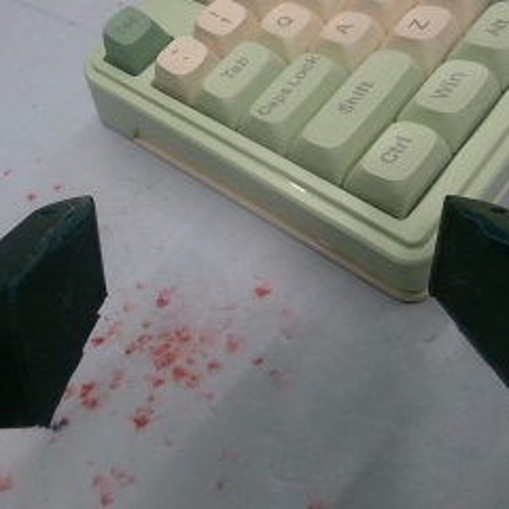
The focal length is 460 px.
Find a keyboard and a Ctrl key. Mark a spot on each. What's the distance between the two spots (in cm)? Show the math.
Keyboard: at (344, 111), depth ≈ 12.1 cm
Ctrl key: at (401, 164), depth ≈ 11.0 cm
Difference in the image plane ≈ 2.0 cm
Depth difference = 12.1 − 11.0 = 1.1 cm
Distance = √(difference in the image plane² + depth difference²) = √(2.0² + 1.1²) = 2.3 cm
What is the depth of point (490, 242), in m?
0.082
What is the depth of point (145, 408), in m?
0.131
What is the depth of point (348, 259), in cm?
12.7
